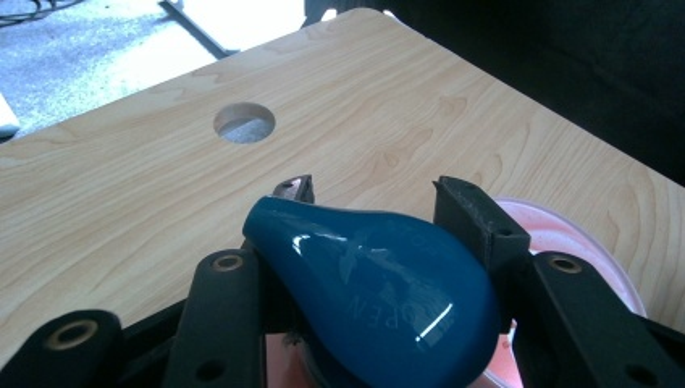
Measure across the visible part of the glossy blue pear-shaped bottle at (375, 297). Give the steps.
Physical size ≈ 4.6 cm
Opposite edges: (287, 286), (498, 314)
Size in the image = sqrt((498 - 287)^2 + (314 - 286)^2) = 213 px
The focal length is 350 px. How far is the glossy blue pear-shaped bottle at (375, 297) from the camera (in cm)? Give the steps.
Distance = focal length * physical size / size in the image = 350 * 4.6 / 213 = 7.6 cm
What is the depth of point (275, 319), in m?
0.08
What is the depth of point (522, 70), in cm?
109.1
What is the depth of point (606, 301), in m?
0.06
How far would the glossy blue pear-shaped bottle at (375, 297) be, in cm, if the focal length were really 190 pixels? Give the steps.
Distance = focal length * physical size / size in the image = 190 * 4.6 / 213 = 4.1 cm
